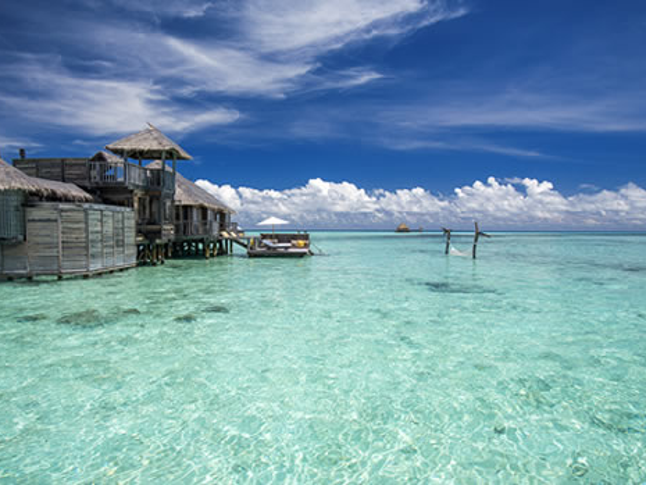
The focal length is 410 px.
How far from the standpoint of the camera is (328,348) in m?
8.65

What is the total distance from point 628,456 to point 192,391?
18.8 feet

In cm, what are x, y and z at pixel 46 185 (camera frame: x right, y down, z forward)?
(-1144, -235, 1723)

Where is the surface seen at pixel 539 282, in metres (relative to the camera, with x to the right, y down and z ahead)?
(10.15, 1.90, 18.98)

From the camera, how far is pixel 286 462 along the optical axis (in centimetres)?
451

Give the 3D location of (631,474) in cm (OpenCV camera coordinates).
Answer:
(319, 240, 417)

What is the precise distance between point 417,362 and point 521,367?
185 cm

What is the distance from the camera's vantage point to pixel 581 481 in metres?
4.07

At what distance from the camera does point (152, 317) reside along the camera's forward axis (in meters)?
11.1

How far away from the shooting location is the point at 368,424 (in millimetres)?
5311

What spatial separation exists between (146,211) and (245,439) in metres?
23.1

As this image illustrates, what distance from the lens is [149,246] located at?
26.2 meters

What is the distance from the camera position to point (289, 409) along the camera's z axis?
5.79 meters

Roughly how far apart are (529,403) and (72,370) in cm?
737

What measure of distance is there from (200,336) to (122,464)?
5.00m

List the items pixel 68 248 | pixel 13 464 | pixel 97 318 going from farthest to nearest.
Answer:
pixel 68 248 > pixel 97 318 > pixel 13 464

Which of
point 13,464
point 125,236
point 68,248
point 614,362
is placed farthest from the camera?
point 125,236

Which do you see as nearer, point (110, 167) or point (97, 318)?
point (97, 318)

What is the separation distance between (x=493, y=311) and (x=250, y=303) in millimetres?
7640

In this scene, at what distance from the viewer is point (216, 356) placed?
26.2 ft

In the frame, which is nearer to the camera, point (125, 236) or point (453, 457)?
point (453, 457)

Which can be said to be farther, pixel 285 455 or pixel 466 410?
pixel 466 410

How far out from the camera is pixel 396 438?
4.96m
